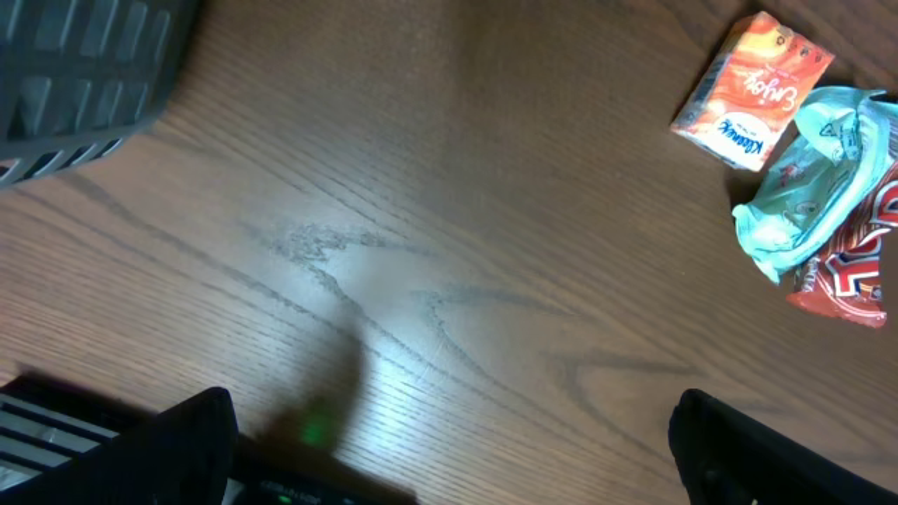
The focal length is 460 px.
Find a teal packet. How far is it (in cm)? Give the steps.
Location: (836, 160)
Edges: (782, 155), (856, 204)
Apparent size = sqrt((856 - 782)^2 + (204 - 155)^2) = 89 px
True size: about 5.0 cm
Distance from the camera = focal length * true size / apparent size = 460 * 5.0 / 89 = 25.8 cm
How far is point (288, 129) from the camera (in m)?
0.284
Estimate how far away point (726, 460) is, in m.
0.076
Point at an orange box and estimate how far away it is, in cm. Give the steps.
Location: (765, 70)
Edges: (710, 66), (792, 117)
Apparent size = sqrt((792 - 710)^2 + (117 - 66)^2) = 97 px
True size: about 5.4 cm
Distance from the camera = focal length * true size / apparent size = 460 * 5.4 / 97 = 25.6 cm
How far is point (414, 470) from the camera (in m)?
0.359
